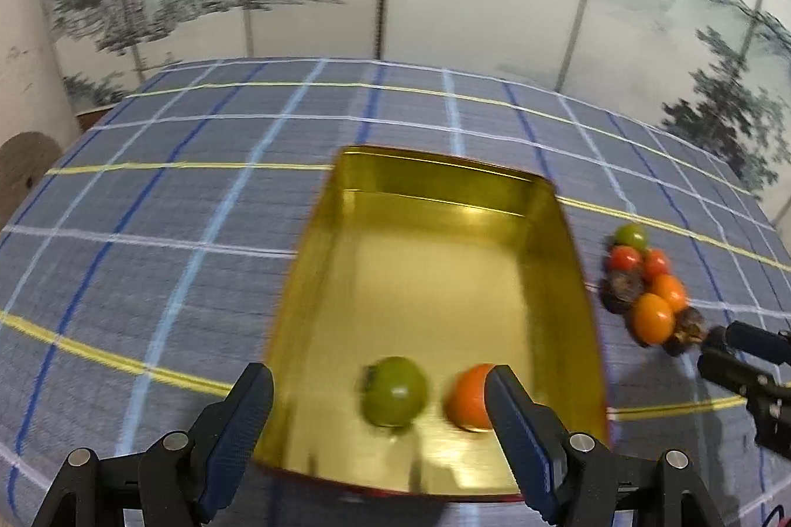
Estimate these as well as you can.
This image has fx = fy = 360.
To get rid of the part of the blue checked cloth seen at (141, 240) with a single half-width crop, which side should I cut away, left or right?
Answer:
left
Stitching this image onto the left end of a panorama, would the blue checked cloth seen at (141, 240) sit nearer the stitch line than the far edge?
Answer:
no
